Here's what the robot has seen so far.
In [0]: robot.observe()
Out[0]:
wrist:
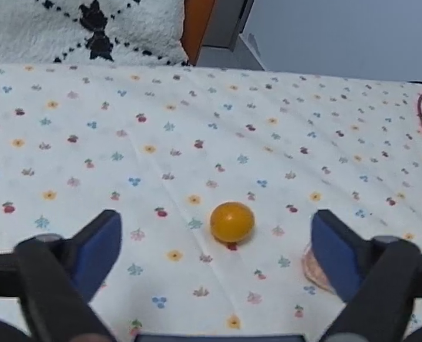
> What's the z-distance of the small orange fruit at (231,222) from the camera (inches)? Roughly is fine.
10 inches
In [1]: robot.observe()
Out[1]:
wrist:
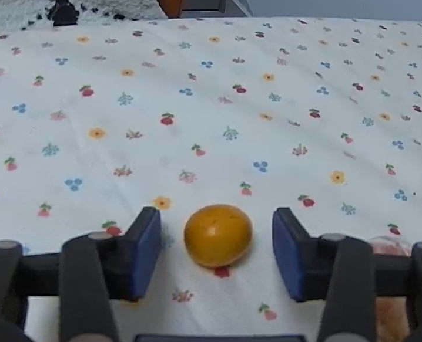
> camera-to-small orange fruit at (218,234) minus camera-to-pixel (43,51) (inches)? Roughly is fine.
-3 inches
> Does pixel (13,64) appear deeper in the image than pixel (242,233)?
Yes
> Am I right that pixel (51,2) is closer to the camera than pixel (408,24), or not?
No
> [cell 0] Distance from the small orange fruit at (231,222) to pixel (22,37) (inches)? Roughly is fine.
18 inches
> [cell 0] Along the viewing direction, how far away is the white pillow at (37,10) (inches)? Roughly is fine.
21 inches
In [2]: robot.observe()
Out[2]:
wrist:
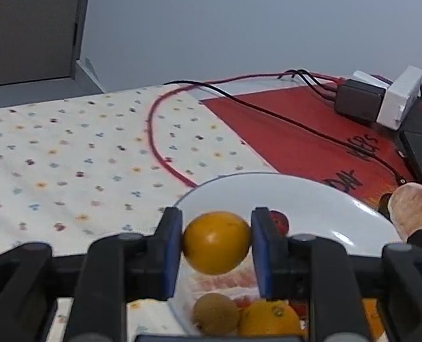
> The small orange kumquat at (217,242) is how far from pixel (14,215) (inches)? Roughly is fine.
9 inches
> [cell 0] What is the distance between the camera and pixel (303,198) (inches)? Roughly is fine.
12 inches
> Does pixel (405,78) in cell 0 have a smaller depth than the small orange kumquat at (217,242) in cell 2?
No
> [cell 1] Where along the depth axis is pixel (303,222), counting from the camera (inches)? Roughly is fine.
8 inches
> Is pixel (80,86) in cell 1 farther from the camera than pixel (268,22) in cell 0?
No
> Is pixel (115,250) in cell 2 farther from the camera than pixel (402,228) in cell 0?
No
